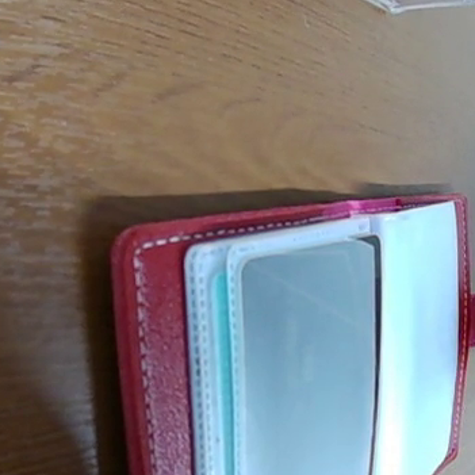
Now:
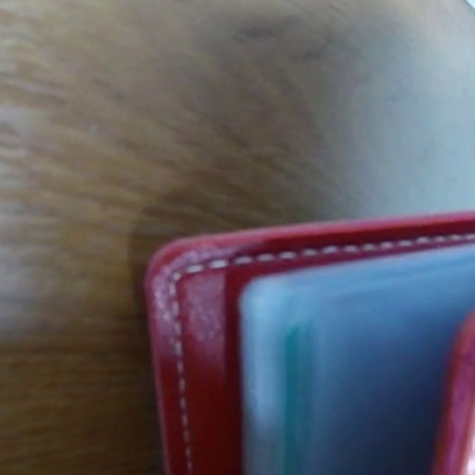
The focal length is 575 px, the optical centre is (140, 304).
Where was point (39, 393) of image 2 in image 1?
out of view
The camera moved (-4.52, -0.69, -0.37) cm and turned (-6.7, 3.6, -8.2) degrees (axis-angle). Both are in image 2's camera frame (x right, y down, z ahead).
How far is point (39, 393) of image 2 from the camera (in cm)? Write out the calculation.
Match in image 1: out of view, so can't triangulate
Estimated depth: about 6.5 cm
